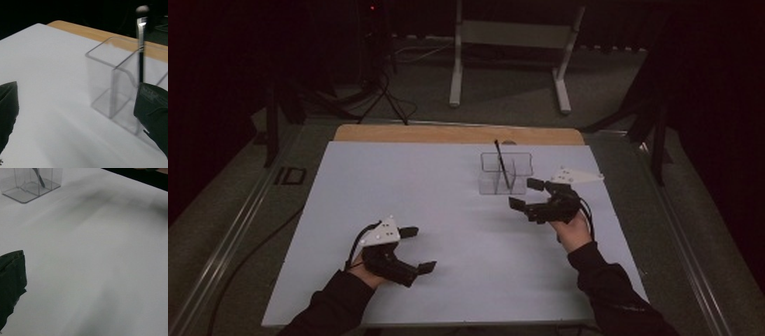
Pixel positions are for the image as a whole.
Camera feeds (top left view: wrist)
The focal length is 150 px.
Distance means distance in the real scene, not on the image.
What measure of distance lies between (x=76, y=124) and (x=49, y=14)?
127.5 centimetres

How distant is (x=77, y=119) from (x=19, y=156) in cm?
10.1

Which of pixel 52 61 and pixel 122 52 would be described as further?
pixel 52 61

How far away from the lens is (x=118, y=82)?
0.19 meters

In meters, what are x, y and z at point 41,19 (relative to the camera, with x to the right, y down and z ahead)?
(-0.350, -0.535, 1.216)

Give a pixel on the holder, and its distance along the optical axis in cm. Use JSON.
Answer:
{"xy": [123, 91], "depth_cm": 18.8}

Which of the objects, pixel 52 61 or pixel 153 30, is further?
pixel 153 30

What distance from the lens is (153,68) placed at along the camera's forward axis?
263 millimetres

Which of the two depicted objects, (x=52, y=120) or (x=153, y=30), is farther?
(x=153, y=30)

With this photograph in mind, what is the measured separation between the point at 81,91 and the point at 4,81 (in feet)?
0.61

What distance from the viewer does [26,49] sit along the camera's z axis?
0.44 metres

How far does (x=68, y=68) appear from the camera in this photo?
35.2cm

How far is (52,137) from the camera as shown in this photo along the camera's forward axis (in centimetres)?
22.4

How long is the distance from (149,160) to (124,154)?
2.8 cm

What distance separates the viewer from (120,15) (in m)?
1.43

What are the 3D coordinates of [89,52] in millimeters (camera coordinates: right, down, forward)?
(7, -41, 200)

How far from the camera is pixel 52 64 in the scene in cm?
37.1

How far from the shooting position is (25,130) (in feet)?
0.77
